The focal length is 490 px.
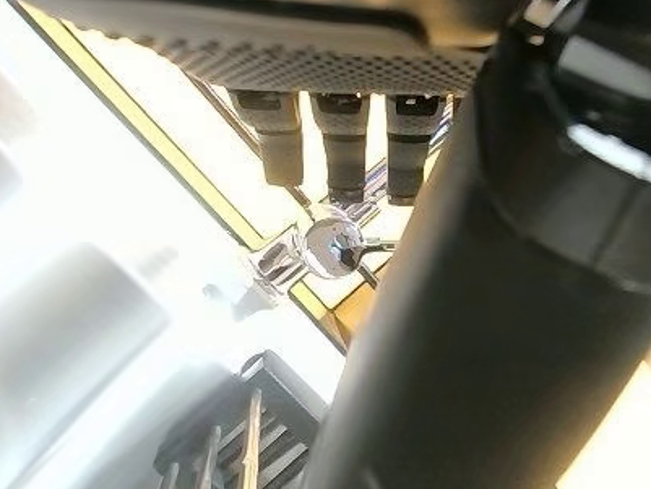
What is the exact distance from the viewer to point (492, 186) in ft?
0.172

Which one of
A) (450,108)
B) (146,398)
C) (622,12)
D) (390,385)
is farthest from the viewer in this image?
(146,398)

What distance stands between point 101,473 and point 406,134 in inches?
12.87

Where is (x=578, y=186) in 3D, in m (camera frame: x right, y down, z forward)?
(0.026, -0.006, 0.047)

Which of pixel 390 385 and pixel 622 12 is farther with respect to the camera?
pixel 390 385

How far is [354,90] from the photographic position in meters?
0.082

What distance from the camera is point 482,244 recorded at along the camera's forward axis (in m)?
0.055

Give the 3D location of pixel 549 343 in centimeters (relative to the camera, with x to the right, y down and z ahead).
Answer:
(2.7, 1.2, 5.6)

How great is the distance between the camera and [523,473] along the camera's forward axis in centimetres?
6.6

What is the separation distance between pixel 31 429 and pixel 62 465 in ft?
0.099

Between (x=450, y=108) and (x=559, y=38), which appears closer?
(x=559, y=38)

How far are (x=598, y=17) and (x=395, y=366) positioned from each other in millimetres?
49

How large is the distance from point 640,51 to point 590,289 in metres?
0.026

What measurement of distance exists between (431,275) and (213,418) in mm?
306

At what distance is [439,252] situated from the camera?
0.194 ft

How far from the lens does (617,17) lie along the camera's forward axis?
0.151 ft

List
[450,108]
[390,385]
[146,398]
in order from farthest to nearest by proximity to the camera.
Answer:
[146,398] → [450,108] → [390,385]

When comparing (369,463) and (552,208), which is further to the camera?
(369,463)

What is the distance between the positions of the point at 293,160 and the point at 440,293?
96mm

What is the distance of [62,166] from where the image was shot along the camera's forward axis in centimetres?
32.8

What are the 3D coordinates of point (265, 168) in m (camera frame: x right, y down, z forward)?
(-0.018, -0.023, 0.153)

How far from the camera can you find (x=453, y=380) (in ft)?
0.206

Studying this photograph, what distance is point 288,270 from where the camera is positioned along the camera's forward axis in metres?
0.391
